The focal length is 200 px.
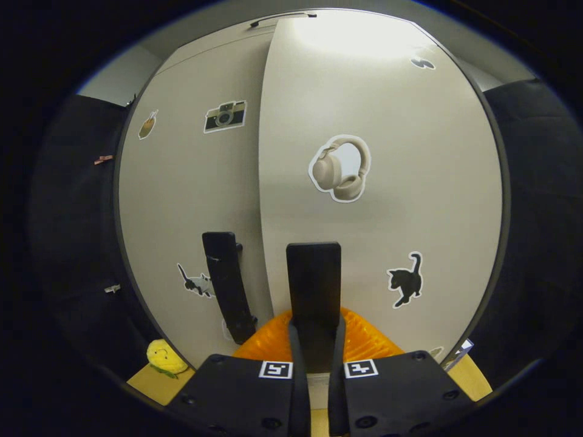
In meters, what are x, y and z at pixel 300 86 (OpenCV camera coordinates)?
(0.003, -0.125, 0.126)

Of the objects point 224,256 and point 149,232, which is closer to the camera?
point 224,256

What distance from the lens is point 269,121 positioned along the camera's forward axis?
0.437 feet

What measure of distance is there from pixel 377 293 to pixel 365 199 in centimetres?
9.0

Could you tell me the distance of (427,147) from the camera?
0.119 meters

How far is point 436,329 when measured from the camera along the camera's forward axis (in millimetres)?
136

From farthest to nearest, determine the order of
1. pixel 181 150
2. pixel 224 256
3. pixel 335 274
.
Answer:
pixel 181 150
pixel 224 256
pixel 335 274

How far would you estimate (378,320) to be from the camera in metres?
0.144

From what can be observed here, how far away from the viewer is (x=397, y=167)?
12.7cm

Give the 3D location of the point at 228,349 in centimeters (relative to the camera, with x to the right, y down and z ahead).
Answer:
(-11.1, 23.3, 23.0)

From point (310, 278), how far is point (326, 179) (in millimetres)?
78

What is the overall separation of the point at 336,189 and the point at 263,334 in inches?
4.85

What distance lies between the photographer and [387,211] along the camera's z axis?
13.2 centimetres

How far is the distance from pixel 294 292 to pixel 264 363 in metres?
0.056

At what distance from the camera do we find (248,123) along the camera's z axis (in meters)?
0.184

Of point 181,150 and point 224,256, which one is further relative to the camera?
point 181,150

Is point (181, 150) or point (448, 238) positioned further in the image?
point (181, 150)

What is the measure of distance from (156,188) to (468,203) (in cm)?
35.3

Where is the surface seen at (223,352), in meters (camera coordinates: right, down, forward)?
(-0.125, 0.249, 0.234)

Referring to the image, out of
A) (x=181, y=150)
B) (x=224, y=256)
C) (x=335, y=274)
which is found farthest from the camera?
(x=181, y=150)

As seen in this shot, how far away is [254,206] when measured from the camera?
0.625 ft

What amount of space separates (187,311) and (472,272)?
371mm

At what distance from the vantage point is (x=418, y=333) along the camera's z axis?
14.0 centimetres
